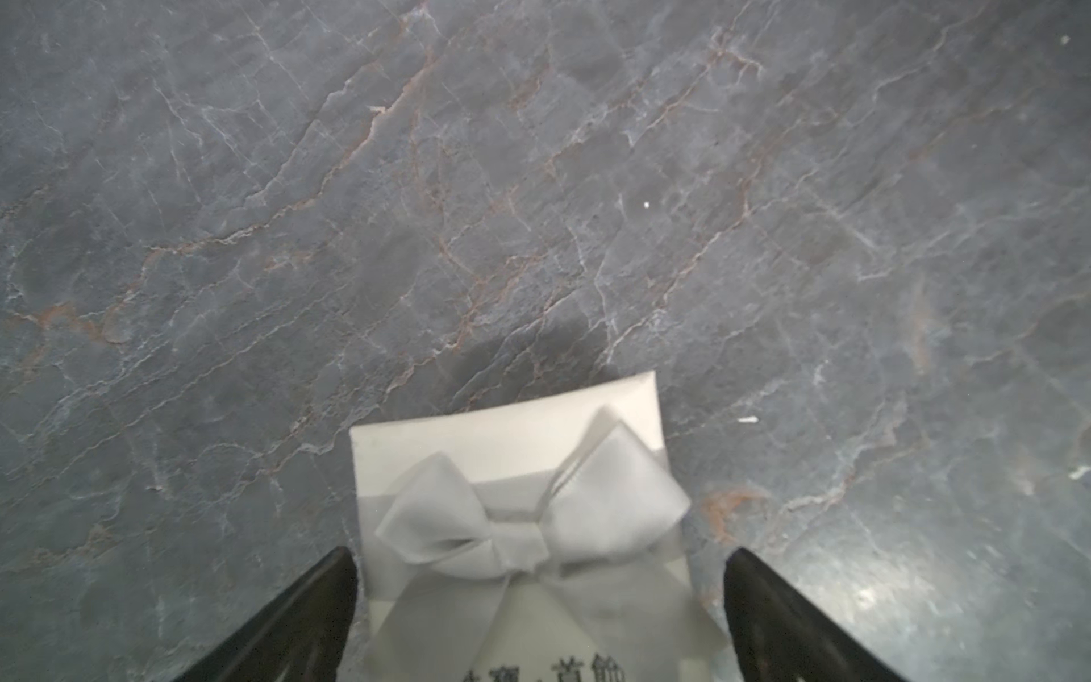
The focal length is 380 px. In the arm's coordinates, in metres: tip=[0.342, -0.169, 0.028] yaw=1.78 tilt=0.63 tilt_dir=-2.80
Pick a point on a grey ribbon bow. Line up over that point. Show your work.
Grey ribbon bow: at (611, 505)
Going straight down, the gripper lands at: (542, 559)
Gap right in the picture ≈ 0.016 m
Gap up in the picture ≈ 0.017 m
Picture right, in the arm's axes = (cos(yaw), sin(yaw)) = (cos(1.78), sin(1.78)) = (-0.208, 0.978)
Picture up, in the arm's axes = (-sin(yaw), cos(yaw)) = (-0.978, -0.208)
Move = gap right × picture right + gap up × picture up = 0.016 × (-0.208, 0.978) + 0.017 × (-0.978, -0.208) = (-0.020, 0.012) m
Goal = tip + move = (0.342, -0.169) + (-0.020, 0.012) = (0.322, -0.157) m
Length of the move = √((-0.020)² + 0.012²) = 0.023 m
Lined up already (within 0.02 m)? 0.023 ≥ 0.02, so no
